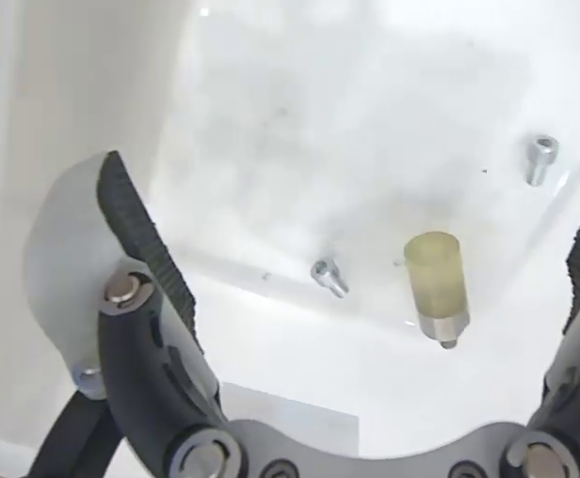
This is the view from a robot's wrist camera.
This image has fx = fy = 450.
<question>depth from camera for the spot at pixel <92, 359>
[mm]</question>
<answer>95 mm</answer>
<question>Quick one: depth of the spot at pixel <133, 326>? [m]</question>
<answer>0.085 m</answer>
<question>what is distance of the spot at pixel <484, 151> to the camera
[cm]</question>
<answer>17.9 cm</answer>
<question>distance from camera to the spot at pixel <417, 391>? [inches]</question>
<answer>10.3 in</answer>
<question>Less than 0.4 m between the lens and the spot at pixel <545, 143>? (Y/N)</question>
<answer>Y</answer>
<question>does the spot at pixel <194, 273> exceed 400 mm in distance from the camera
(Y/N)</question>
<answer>N</answer>
